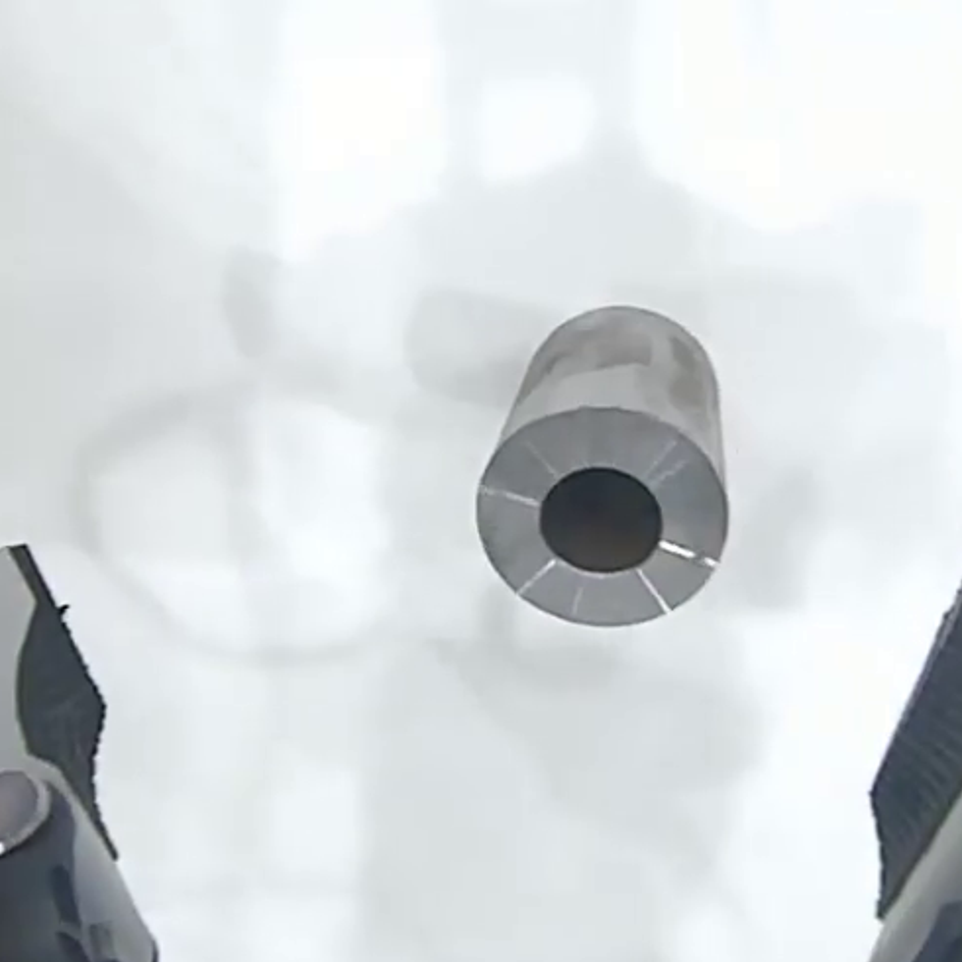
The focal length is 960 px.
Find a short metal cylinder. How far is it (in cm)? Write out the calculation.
Position in the image: (611, 436)
Endpoints: (485, 467), (723, 467)
Apparent span = 723 − 485 = 238 px
Actual span ≈ 3.5 cm
Depth = focal length × actual span ÷ apparent span = 960 × 3.5 ÷ 238 = 14.1 cm
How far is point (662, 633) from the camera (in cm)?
21.3
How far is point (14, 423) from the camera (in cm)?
20.9
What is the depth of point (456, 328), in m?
0.187
